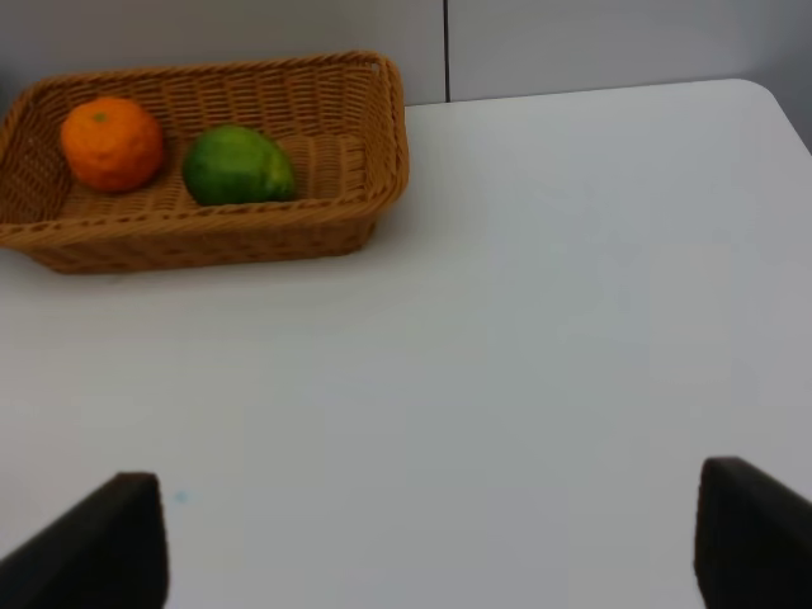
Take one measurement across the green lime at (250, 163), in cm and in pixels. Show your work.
True size ≈ 7.5 cm
Edge pixels: (183, 167), (290, 161)
Size in the image = √((290 - 183)² + (167 - 161)²) = 107 px
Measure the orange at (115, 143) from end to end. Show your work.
True size ≈ 7.2 cm
Edge pixels: (67, 162), (158, 127)
Size in the image = √((158 - 67)² + (162 - 127)²) = 97 px
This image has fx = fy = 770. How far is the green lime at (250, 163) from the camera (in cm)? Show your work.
Depth = focal length × true size / size in the image = 770 × 7.5 / 107 = 54.0 cm
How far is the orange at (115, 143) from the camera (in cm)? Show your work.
Depth = focal length × true size / size in the image = 770 × 7.2 / 97 = 57.2 cm
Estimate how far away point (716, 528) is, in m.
0.112
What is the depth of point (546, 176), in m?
0.608
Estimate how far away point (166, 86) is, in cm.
63.2
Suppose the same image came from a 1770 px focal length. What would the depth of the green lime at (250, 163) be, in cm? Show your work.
Depth = focal length × true size / size in the image = 1770 × 7.5 / 107 = 124.1 cm
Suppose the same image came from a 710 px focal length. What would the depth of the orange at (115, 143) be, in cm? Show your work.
Depth = focal length × true size / size in the image = 710 × 7.2 / 97 = 52.7 cm
